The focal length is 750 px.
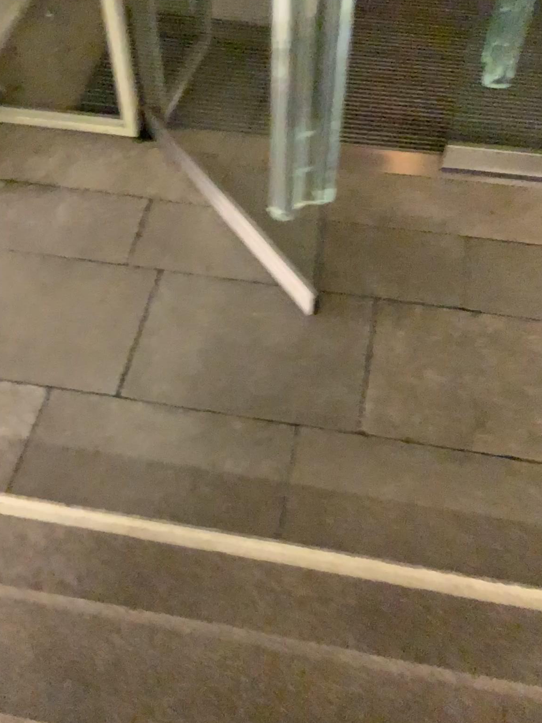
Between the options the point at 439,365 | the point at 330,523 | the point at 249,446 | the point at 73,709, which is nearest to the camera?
the point at 73,709

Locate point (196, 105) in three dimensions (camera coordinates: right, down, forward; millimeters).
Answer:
(-324, -1117, 3277)

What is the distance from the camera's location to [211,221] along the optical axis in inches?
112

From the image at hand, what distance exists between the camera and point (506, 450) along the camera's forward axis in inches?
88.9

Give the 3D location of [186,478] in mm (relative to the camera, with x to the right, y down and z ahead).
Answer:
(-249, 342, 2194)

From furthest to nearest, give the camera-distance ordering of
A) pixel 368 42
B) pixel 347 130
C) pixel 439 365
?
pixel 368 42 → pixel 347 130 → pixel 439 365

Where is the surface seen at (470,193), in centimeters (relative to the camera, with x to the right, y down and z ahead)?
(78, -65, 295)

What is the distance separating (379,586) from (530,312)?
120cm

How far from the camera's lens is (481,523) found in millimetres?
2120

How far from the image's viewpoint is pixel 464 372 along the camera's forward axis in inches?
96.0

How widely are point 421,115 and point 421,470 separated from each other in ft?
5.68

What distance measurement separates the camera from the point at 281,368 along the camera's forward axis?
2.43 meters

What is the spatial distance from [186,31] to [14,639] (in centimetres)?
295

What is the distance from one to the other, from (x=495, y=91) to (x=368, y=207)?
91 cm

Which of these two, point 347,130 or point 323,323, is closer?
point 323,323

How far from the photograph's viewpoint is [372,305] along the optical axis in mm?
2607

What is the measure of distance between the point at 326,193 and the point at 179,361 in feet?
2.51

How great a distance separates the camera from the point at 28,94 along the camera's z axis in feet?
11.0

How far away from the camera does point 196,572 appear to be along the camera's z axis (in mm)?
1862

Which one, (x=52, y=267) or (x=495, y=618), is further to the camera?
(x=52, y=267)

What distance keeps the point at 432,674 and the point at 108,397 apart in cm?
128

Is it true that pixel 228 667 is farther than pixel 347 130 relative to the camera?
No

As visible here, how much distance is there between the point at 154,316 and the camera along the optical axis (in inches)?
101
